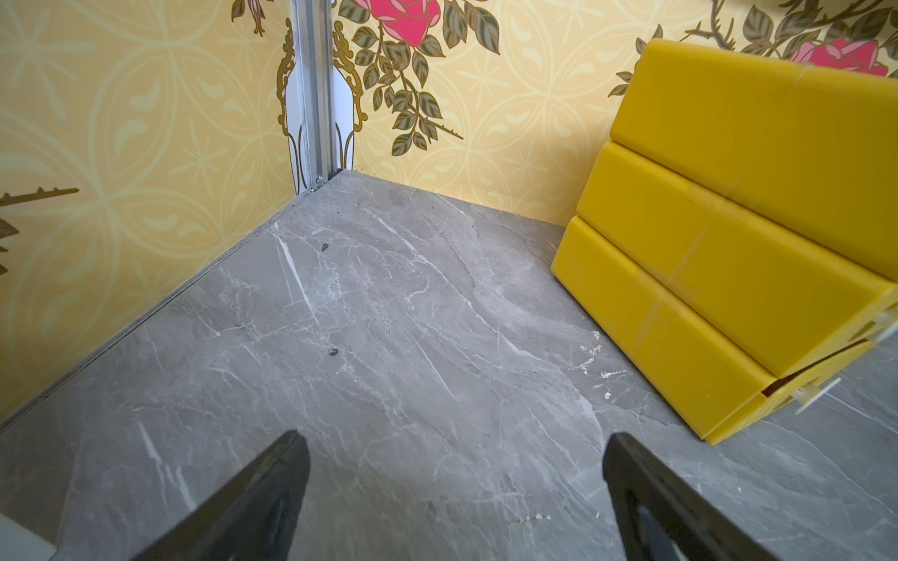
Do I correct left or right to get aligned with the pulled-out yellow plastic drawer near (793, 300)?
Right, that's it.
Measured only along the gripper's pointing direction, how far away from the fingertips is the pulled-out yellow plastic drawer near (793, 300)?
0.094 m.
